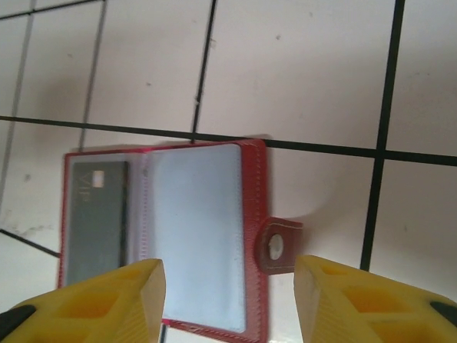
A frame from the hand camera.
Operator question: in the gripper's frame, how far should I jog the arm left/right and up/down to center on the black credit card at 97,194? left 9.0 centimetres, down 4.4 centimetres
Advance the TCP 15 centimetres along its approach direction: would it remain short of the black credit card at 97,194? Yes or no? no
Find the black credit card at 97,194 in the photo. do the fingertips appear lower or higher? lower
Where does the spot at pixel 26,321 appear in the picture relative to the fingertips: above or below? below
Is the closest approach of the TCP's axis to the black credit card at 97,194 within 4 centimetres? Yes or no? no
